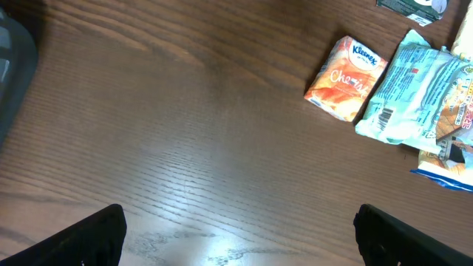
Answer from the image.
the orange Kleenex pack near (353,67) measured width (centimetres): 5.4
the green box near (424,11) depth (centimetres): 24.9
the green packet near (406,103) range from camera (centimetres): 24.0
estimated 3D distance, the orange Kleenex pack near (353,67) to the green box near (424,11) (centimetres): 10.2
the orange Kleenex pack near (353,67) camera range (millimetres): 239
